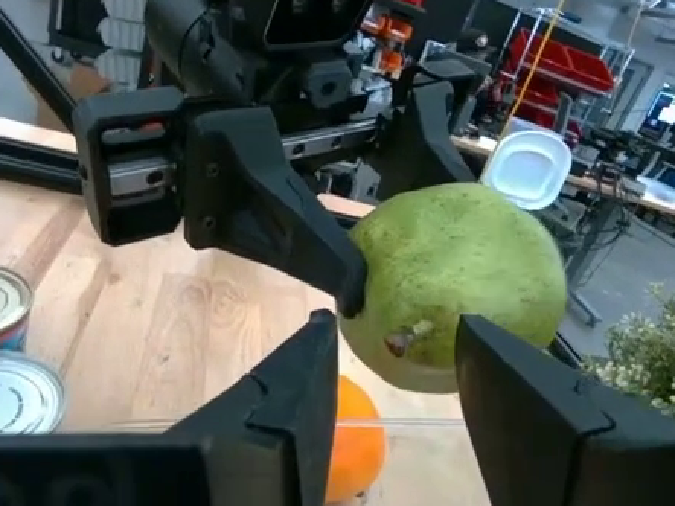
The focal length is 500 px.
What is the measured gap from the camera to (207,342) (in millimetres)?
408

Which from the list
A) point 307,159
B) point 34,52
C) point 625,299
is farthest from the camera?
point 625,299

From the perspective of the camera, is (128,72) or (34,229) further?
(128,72)

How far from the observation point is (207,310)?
1.457 ft

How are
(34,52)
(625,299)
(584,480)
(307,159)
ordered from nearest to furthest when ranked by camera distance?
1. (584,480)
2. (307,159)
3. (34,52)
4. (625,299)

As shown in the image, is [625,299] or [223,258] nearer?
[223,258]

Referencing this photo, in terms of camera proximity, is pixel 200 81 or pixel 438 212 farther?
pixel 200 81

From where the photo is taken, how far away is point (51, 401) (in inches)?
10.88

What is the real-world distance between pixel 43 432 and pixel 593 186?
2591 mm

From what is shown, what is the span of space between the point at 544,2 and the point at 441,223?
17.421 feet

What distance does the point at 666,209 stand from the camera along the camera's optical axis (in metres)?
2.376

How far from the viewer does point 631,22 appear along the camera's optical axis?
4.454 m

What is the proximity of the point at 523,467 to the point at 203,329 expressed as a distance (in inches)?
14.80

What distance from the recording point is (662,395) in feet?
0.948

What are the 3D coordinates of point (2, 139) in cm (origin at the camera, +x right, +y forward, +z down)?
(-38.2, 56.2, -13.0)

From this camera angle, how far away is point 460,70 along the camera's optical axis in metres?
0.230

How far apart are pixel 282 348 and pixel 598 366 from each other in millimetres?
317

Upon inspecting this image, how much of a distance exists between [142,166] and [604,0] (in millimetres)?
5496

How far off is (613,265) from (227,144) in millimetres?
3582

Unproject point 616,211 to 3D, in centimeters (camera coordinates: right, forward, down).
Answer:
(153.0, 265.1, -23.0)

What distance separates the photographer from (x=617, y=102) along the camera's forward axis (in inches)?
179.72

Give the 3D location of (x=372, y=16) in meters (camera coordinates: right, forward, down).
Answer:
(0.144, 1.989, -0.967)

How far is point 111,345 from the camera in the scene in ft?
1.221
